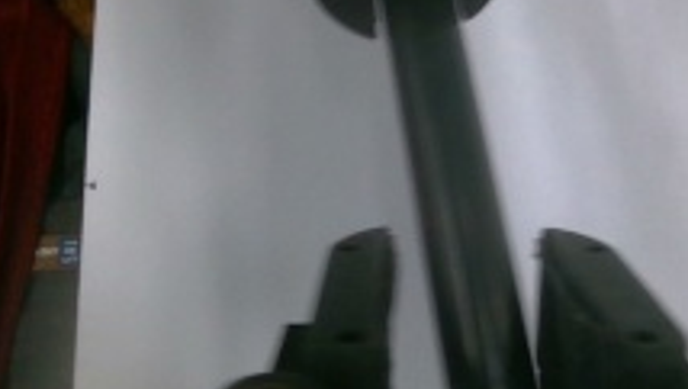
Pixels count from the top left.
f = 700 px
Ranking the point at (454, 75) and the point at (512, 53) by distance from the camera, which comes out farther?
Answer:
point at (512, 53)
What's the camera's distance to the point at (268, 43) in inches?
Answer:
7.2
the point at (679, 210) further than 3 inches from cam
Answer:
yep
